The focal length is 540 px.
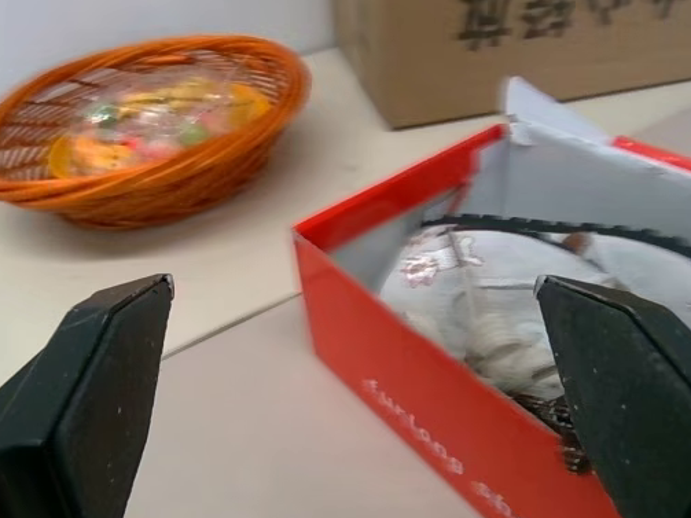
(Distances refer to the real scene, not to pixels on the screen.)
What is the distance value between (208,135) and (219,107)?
0.037 meters

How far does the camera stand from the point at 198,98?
434mm

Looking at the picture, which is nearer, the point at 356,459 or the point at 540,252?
the point at 540,252

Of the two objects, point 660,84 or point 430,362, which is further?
point 660,84

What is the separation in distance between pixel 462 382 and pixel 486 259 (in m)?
0.049

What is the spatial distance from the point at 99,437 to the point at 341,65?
1.936 ft

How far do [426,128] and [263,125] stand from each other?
0.171 m

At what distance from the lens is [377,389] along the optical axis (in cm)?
24.1

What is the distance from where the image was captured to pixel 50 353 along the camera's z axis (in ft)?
0.223

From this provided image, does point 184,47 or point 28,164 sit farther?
point 184,47

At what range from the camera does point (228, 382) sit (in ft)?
0.904

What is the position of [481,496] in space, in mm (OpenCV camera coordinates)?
(52, 92, 208)

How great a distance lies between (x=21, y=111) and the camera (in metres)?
0.449

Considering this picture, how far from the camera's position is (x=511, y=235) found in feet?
0.693

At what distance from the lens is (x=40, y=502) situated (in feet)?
0.192

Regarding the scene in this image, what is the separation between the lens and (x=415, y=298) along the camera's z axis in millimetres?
210

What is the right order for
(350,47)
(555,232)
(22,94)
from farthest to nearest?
(350,47), (22,94), (555,232)

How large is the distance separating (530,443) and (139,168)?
26.5 cm

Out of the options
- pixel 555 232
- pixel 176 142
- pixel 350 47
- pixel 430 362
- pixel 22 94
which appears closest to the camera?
pixel 430 362

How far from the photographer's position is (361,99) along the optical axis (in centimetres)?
53.4

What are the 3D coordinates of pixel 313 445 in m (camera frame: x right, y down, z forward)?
(-0.014, 0.085, 0.243)

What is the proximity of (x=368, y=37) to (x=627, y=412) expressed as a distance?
453 millimetres

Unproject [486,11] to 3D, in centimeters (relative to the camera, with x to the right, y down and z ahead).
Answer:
(11.2, -19.7, 43.6)
